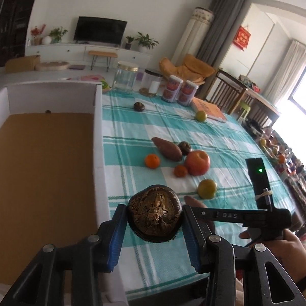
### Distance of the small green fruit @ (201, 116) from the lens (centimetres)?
62.1 cm.

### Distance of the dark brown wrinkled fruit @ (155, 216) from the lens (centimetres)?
9.9 cm.

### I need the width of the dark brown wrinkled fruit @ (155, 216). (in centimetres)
3.8 cm.

